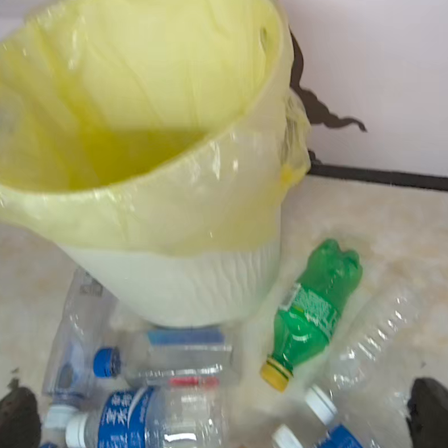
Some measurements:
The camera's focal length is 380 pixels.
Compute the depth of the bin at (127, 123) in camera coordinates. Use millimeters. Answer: Around 481 mm
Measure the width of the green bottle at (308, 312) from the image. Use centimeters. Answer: Around 5.7 cm
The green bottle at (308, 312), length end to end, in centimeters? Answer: Around 15.2 cm
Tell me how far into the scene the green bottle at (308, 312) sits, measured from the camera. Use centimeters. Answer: Around 39.6 cm
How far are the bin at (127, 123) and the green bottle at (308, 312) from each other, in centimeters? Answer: Around 29.9 cm
